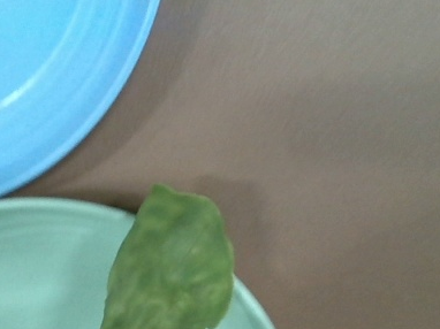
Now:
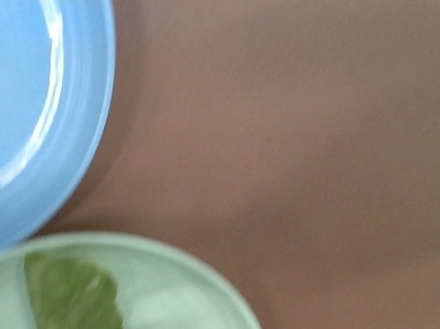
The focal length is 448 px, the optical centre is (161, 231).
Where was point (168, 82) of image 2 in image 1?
[231, 30]
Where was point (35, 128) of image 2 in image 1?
[51, 59]
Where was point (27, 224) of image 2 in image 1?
[15, 178]
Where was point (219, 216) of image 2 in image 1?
[264, 220]
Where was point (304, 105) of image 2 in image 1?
[404, 92]
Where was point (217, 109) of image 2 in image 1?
[287, 78]
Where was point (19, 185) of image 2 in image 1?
[17, 129]
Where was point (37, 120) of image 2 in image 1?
[56, 49]
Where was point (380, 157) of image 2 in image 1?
out of view
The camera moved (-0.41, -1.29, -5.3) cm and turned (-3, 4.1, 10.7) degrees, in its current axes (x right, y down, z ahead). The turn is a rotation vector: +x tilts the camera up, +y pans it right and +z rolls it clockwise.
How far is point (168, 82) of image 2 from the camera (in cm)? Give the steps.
Same point in image 1: (231, 30)
Lens distortion: small
Without the rotation = (231, 30) rotated by (3, -4.1, -10.7) degrees = (159, -4)
Disparity in y = -4 - 82 = -86 px
Pixels from centre = -4 - 231 = -235 px
Depth = (focal length * move down - pixels from centre * move ahead) / disparity = (448 * (-1.29) - (-235) * (-5.3)) / (-86) = (-577.92 - 1245.5) / (-86) = -1823.42 / (-86) = 21.2 cm
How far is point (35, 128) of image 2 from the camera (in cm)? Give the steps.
Same point in image 1: (51, 59)
Lens distortion: small
Without the rotation = (51, 59) rotated by (3, -4.1, -10.7) degrees = (-20, 55)
Disparity in y = 55 - 128 = -73 px
Pixels from centre = 55 - 231 = -176 px
Depth = (focal length * move down - pixels from centre * move ahead) / disparity = (448 * (-1.29) - (-176) * (-5.3)) / (-73) = (-577.92 - 932.8) / (-73) = -1510.72 / (-73) = 20.7 cm
